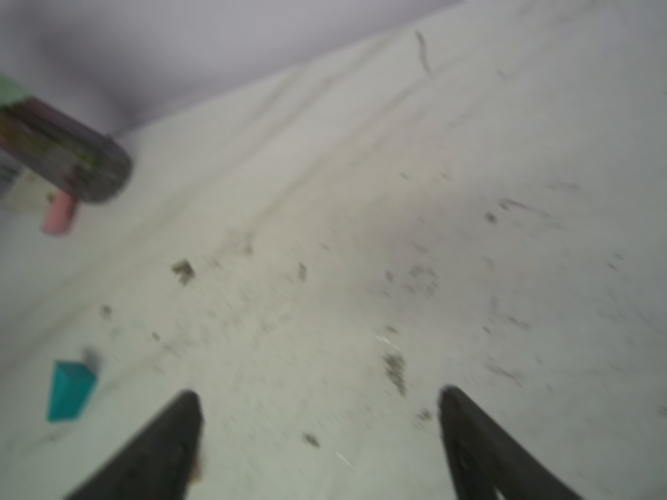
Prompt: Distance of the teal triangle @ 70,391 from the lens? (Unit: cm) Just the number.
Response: 28.3

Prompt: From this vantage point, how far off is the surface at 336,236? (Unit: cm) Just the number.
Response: 28.1

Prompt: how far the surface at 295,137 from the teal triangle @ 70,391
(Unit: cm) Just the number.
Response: 36.2

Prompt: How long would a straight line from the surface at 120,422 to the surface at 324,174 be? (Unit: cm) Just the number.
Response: 32.3

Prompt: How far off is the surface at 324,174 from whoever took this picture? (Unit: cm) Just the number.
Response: 31.2

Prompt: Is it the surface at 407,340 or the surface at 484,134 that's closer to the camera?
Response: surface at 407,340

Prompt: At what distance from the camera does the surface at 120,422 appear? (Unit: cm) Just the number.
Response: 27.9

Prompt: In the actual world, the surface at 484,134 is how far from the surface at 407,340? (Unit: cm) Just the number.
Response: 19.5

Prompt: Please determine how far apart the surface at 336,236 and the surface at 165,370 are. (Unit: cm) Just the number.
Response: 22.0

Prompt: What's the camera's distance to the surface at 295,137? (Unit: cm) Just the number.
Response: 34.6

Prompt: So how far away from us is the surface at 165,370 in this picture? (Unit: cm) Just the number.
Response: 28.5

